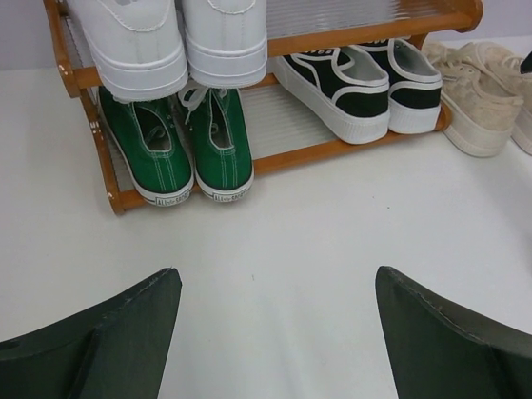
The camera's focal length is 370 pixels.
Q1. Moving leftward in the image from the black-and-white sneaker located at (416, 83), is the gripper heading away from or toward the white sneaker located at (226, 33)?
A1. toward

Q2. If the white sneaker located at (226, 33) is handed over to where the shoe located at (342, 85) sits, which way does it travel in the image, right or left?
A2. right

Q3. A laser rangefinder at the camera fires one pulse that strikes both the shoe and the white sneaker located at (226, 33). Does the reflection off the shoe come back earlier?
A3. no

Q4. Would an on-camera flash light the black-and-white sneaker located at (416, 83) more strongly than the white sneaker located at (226, 33)?
A4. no

